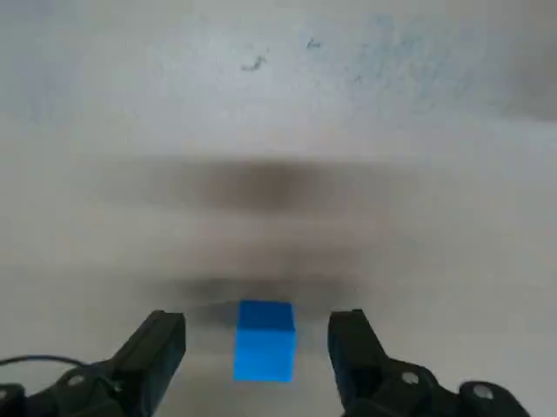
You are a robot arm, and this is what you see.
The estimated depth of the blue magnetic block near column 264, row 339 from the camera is 19.5 cm.
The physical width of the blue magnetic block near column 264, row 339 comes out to 3.5 cm.
